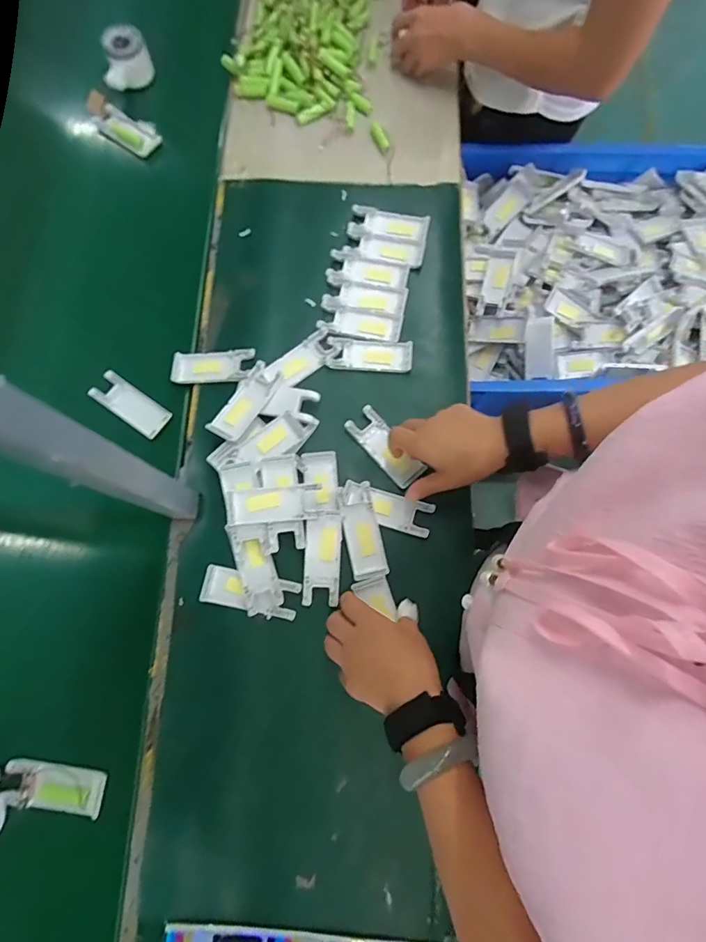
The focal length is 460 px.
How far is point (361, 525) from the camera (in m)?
0.516
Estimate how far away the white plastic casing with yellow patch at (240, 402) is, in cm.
54.7
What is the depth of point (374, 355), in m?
0.584
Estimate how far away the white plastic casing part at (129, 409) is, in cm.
58.9
